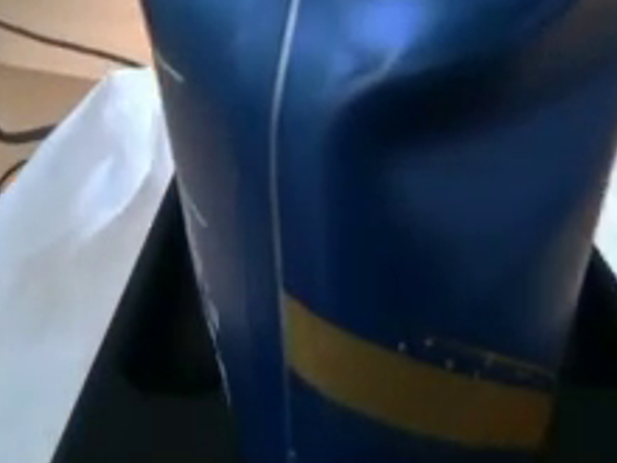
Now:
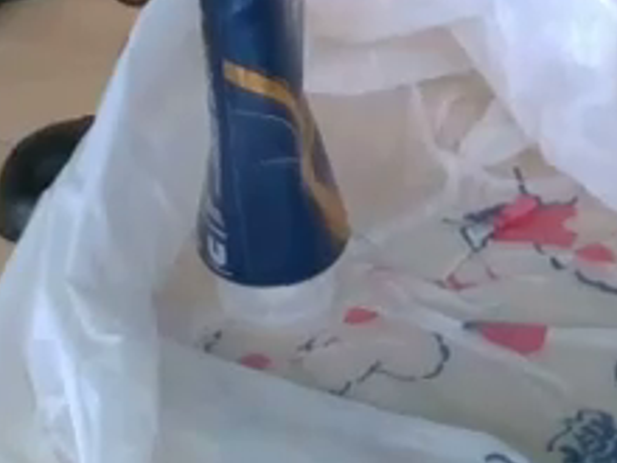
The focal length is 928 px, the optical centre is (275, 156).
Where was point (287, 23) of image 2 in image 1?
hidden
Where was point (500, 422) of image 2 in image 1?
out of view
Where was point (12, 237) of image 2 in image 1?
out of view
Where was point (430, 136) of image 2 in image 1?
hidden
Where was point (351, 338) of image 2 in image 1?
out of view
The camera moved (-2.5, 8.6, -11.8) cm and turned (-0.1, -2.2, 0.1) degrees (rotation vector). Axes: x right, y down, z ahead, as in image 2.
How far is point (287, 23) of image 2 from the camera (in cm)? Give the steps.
In image 1: hidden, so can't triangulate
Depth ≈ 28.7 cm
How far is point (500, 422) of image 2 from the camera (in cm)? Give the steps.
In image 1: out of view, so can't triangulate
Depth ≈ 30.2 cm
